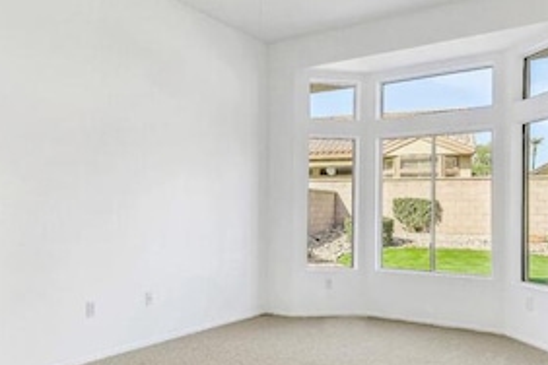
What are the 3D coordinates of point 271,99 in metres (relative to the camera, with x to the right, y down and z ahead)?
(-0.05, -0.92, 6.55)

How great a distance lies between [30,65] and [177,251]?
2090mm

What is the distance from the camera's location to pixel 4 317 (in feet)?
12.0

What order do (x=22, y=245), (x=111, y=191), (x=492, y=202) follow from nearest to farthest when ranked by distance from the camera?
1. (x=22, y=245)
2. (x=111, y=191)
3. (x=492, y=202)

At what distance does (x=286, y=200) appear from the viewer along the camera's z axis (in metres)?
6.33

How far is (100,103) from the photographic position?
4.47 m

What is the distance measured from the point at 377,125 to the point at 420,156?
60cm

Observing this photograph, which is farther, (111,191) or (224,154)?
(224,154)

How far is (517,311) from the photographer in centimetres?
527

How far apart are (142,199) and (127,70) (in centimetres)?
108

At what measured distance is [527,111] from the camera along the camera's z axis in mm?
5310

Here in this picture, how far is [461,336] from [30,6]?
4573 millimetres

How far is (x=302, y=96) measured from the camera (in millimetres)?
6437

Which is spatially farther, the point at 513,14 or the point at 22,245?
the point at 513,14

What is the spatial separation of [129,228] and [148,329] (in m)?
0.92

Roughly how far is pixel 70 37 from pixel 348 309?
401 centimetres

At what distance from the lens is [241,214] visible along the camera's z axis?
6088 mm

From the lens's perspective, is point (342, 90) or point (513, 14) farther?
point (342, 90)

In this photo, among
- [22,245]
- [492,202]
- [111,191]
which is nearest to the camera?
[22,245]

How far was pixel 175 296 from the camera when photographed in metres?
5.15

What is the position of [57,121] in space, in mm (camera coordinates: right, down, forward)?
(-1586, -434, 4109)

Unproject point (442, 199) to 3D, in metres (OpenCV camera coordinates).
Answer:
(1.77, 0.19, 6.03)

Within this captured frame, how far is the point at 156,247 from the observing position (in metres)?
4.95
